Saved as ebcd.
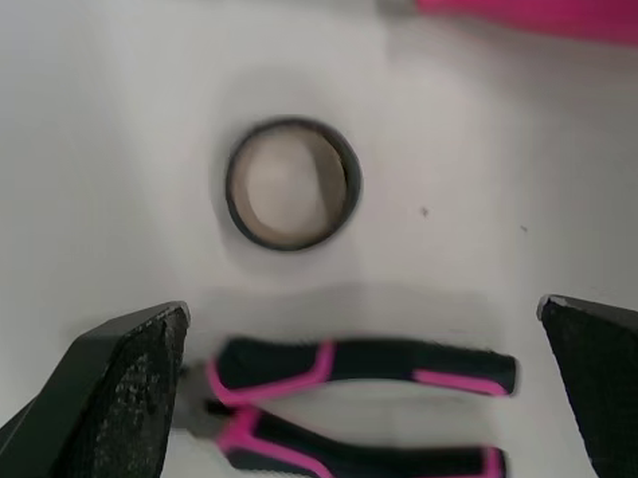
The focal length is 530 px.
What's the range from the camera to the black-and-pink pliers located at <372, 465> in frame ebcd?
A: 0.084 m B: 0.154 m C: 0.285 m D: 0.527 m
B

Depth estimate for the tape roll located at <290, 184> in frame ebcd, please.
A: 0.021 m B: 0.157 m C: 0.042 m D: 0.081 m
B

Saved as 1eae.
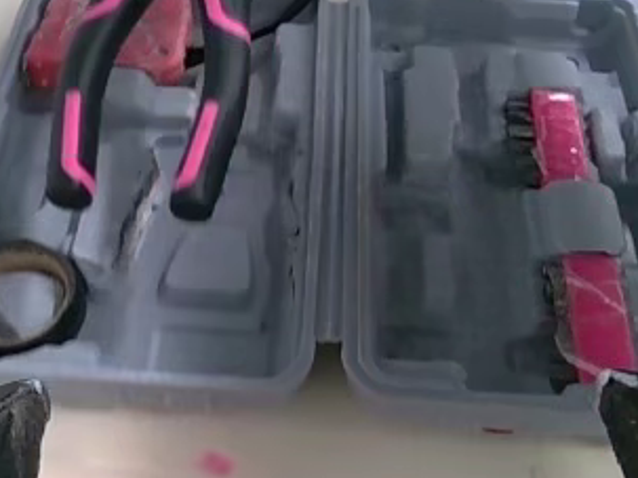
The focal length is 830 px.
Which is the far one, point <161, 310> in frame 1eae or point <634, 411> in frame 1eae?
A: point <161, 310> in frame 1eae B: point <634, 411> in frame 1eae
A

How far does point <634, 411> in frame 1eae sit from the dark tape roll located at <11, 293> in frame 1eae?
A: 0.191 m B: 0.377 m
A

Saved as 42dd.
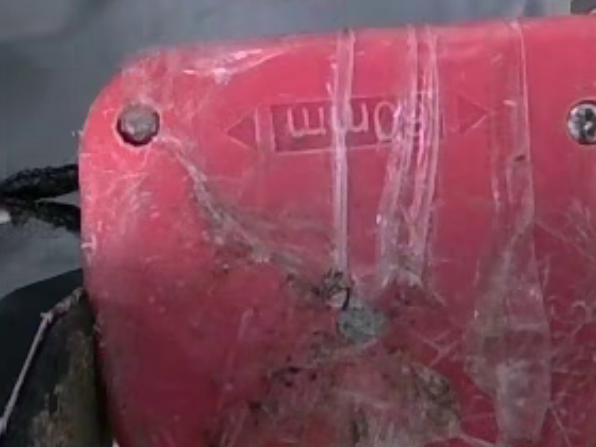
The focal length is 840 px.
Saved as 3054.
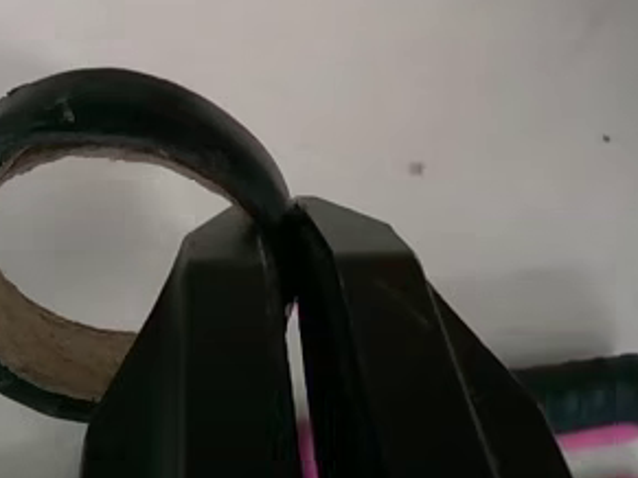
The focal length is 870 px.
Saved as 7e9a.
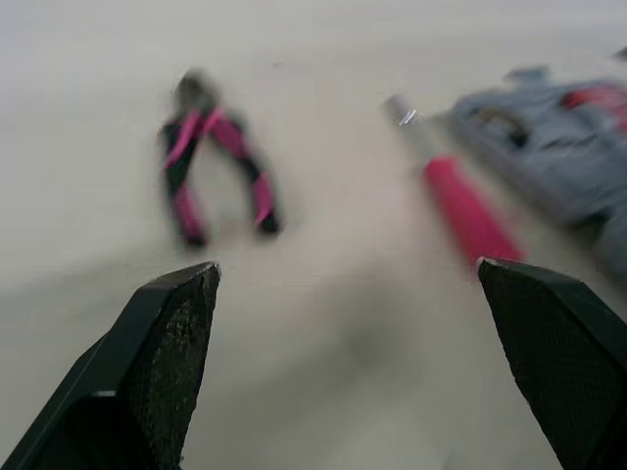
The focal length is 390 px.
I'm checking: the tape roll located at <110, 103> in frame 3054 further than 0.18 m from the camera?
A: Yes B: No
B

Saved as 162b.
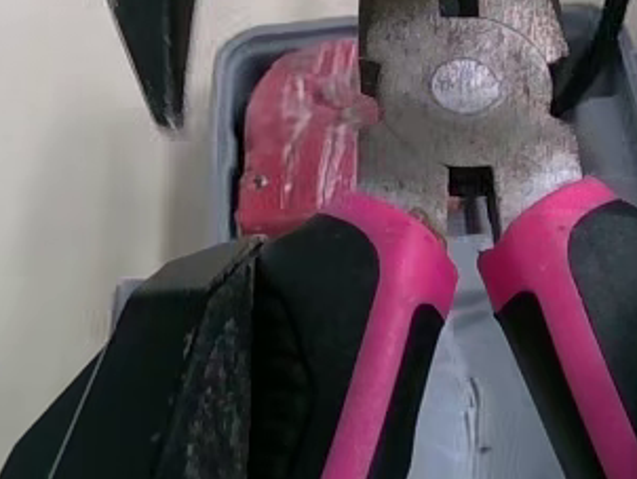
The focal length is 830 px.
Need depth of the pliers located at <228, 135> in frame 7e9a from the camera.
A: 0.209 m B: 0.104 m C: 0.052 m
A

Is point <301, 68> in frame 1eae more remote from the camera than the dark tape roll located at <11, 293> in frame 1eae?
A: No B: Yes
B

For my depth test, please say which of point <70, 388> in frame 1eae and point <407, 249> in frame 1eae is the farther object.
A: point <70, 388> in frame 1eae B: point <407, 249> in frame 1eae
B

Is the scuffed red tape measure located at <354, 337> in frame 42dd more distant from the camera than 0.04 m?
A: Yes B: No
A

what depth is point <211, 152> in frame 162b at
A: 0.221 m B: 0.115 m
A

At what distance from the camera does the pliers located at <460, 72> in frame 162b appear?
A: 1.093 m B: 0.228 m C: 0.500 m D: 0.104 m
D

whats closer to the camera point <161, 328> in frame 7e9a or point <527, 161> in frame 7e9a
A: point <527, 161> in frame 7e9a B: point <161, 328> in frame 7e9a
B

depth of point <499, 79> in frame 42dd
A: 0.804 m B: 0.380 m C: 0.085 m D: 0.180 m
C

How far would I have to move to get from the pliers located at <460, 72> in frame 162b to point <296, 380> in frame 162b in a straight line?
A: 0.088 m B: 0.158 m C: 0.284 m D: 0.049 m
D

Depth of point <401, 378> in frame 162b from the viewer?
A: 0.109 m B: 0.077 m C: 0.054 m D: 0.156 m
B

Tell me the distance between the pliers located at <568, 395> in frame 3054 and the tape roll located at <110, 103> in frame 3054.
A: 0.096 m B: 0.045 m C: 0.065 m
A

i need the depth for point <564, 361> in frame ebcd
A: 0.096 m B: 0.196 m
A

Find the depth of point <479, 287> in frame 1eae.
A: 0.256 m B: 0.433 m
A

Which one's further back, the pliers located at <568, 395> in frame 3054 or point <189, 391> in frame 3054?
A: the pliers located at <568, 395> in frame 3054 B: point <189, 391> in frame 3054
A

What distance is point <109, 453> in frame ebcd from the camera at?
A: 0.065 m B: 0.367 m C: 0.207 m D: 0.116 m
A

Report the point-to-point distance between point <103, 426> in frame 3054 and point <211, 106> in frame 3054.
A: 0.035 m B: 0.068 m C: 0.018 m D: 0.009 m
A

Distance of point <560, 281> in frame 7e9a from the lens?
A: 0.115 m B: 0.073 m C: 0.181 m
B

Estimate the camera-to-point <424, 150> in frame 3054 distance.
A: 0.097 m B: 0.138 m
B

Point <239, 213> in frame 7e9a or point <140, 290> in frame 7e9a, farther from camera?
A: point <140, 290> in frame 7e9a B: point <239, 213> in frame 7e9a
B

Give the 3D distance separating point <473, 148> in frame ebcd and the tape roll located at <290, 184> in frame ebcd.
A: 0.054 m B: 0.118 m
A

